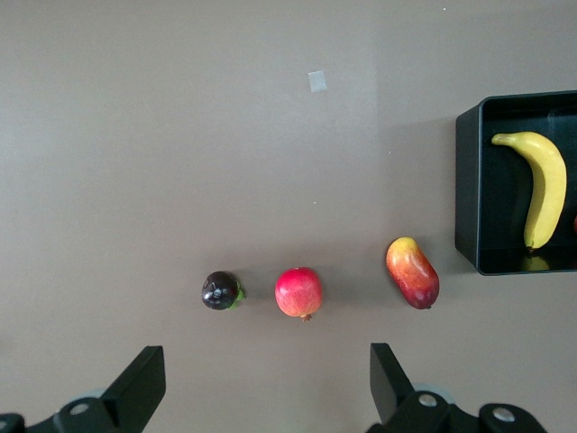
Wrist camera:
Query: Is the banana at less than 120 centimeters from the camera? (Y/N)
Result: Y
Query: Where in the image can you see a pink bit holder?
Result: not in view
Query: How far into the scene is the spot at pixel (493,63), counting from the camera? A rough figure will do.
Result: 53 centimeters
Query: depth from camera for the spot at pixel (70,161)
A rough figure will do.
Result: 59 centimeters
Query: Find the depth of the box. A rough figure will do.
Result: 51 centimeters
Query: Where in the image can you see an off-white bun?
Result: can't see any off-white bun
